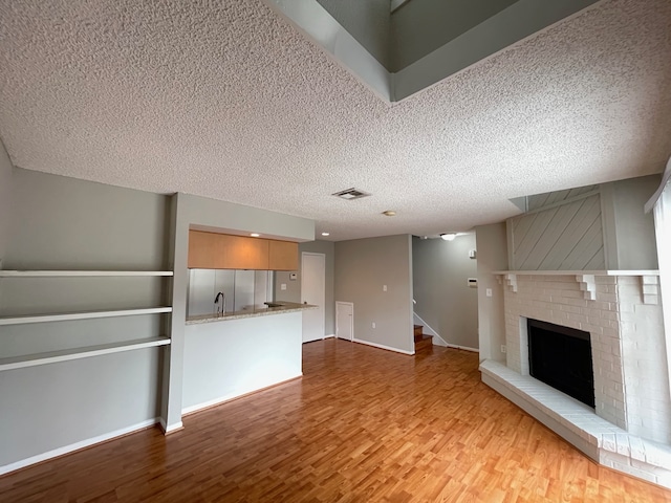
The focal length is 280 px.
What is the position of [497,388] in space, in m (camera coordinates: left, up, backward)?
(-2.13, -1.80, -3.68)

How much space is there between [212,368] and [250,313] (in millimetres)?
735

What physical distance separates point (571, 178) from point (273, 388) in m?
3.98

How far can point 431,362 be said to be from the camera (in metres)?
4.88

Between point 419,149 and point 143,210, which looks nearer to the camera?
point 419,149

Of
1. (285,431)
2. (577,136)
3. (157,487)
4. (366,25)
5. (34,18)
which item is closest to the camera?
(34,18)

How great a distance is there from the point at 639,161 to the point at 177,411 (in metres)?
4.38

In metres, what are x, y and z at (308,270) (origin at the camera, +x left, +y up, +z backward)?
(0.61, -0.44, -6.35)

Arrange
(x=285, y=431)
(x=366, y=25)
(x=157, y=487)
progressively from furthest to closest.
(x=285, y=431), (x=157, y=487), (x=366, y=25)

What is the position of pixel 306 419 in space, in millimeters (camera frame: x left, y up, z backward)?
(302, -1761, -2932)

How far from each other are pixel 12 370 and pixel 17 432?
1.56ft

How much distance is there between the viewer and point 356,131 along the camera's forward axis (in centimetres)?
157

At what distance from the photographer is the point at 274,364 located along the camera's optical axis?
3.84 meters

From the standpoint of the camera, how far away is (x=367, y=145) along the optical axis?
5.71 feet

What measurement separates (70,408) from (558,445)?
14.0 feet

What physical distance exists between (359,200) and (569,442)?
9.89ft

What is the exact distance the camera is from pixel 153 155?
6.42 feet

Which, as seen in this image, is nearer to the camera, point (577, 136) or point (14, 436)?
point (577, 136)

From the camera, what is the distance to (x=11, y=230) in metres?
2.19

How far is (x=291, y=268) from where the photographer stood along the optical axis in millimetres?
4336

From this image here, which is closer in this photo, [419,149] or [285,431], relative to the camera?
[419,149]

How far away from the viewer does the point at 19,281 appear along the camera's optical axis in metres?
2.22

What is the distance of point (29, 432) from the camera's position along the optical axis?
2.20 meters
